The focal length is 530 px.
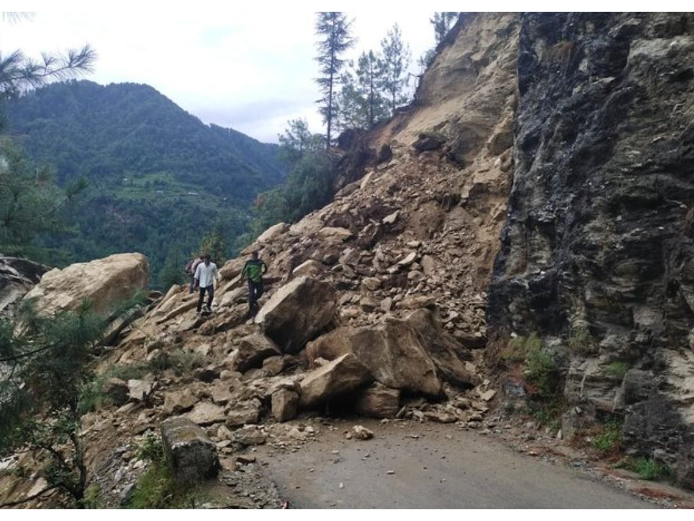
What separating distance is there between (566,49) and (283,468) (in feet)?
33.8

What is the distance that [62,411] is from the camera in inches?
318

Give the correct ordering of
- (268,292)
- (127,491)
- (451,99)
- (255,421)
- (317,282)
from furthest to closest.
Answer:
(451,99)
(268,292)
(317,282)
(255,421)
(127,491)

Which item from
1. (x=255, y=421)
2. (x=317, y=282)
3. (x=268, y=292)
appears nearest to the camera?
(x=255, y=421)

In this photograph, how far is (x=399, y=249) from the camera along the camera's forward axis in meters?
15.6

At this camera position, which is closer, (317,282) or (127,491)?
(127,491)

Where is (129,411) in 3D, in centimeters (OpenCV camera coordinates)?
(-421, 291, 1037)

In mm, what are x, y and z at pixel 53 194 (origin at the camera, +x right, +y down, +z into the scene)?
(-3487, -786, 6404)

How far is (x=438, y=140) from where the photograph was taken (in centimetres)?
2069

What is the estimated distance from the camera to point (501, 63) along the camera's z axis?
20.1 m

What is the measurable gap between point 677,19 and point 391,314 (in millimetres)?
7756

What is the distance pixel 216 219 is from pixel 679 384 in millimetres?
50774

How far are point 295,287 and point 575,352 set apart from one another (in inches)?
232

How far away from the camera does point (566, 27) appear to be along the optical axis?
11964 millimetres

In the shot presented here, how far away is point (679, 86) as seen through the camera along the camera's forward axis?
8.37 meters

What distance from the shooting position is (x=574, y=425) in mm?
8476

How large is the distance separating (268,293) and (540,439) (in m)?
8.97

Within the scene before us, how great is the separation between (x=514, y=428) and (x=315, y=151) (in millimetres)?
20813

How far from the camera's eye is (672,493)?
6.36m

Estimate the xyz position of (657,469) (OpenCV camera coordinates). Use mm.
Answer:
(4062, 2728, 6836)

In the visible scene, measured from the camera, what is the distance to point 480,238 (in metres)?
15.0

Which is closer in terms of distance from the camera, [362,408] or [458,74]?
[362,408]
